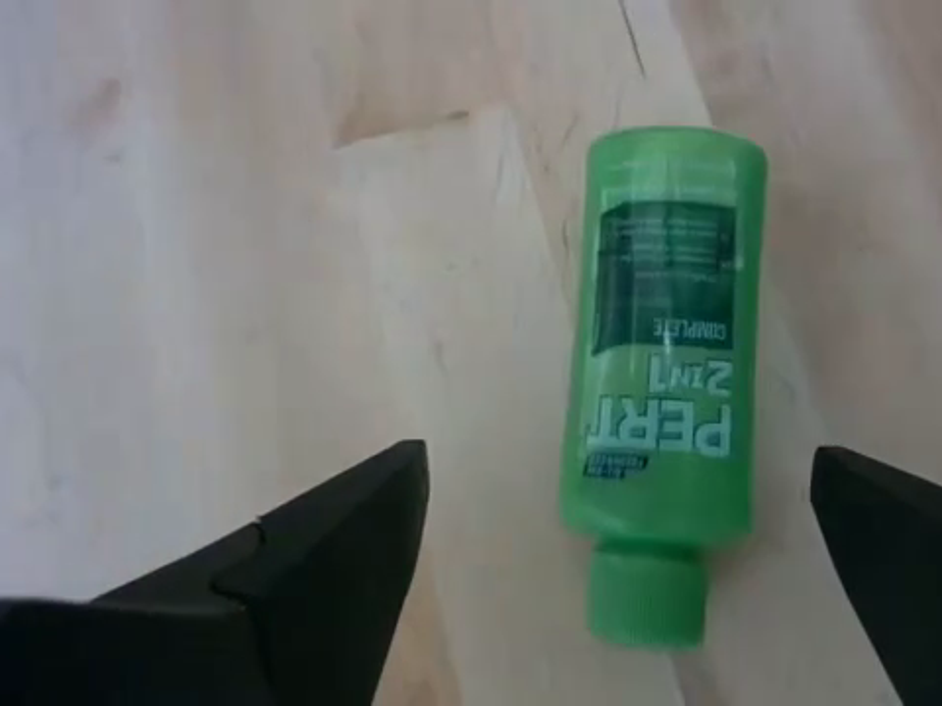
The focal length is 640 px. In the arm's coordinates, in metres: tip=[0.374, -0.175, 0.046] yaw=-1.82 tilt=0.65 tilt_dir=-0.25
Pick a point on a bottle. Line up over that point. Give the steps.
Bottle: pixel (662, 401)
Going straight down, the gripper lands at: (623, 470)
Offset right in the picture ≈ 0.007 m
Offset up in the picture ≈ 0.011 m
Picture right, in the arm's axes = (cos(yaw), sin(yaw)) = (cos(-1.82), sin(-1.82)) = (-0.247, -0.969)
Picture up, in the arm's axes = (-sin(yaw), cos(yaw)) = (0.969, -0.247)
Move = offset right · picture right + offset up · picture up = 0.007 · (-0.247, -0.969) + 0.011 · (0.969, -0.247) = (0.009, -0.009) m
Goal = tip + move = (0.374, -0.175) + (0.009, -0.009) = (0.383, -0.184) m
Distance to move = √(0.009² + (-0.009)²) = 0.013 m
Already lined up (within 0.02 m)? 0.013 < 0.02, so yes
